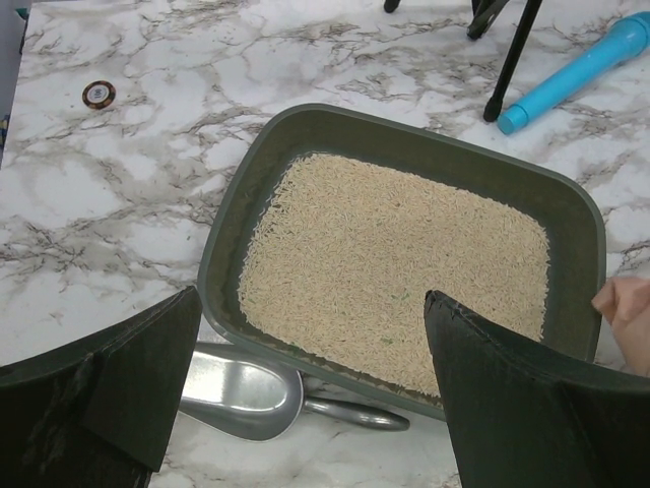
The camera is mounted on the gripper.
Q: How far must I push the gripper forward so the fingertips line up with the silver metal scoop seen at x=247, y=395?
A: 2.2 inches
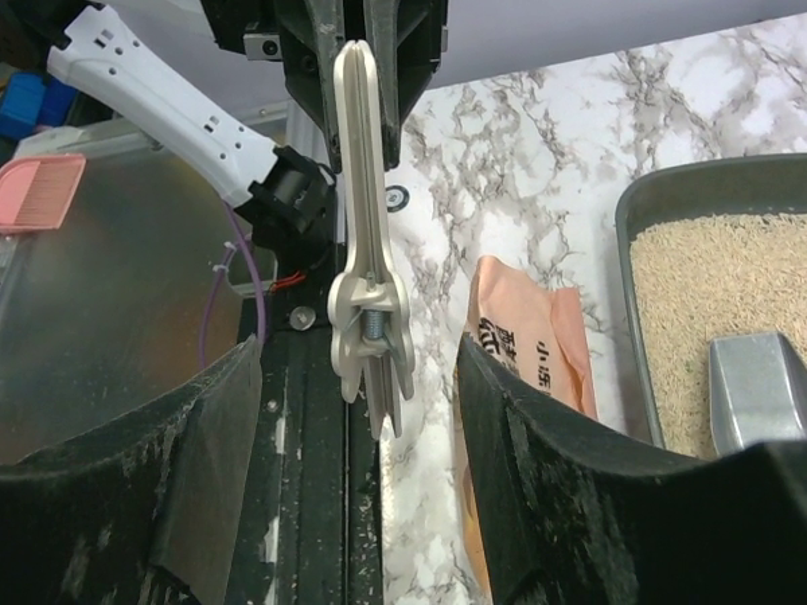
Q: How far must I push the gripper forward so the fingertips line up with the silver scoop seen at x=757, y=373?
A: 5.3 inches
